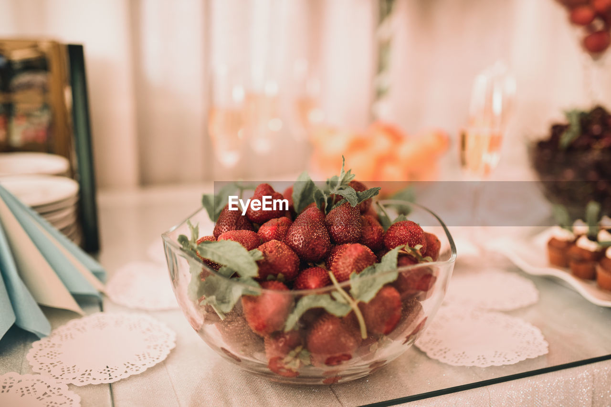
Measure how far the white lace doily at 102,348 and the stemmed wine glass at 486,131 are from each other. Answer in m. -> 0.587
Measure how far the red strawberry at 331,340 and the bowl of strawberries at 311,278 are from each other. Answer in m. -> 0.048
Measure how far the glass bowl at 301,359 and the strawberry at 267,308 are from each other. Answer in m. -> 0.049
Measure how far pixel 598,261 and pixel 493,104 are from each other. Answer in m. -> 0.293
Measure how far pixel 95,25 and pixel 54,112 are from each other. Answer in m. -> 0.250
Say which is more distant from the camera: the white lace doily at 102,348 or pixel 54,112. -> pixel 54,112
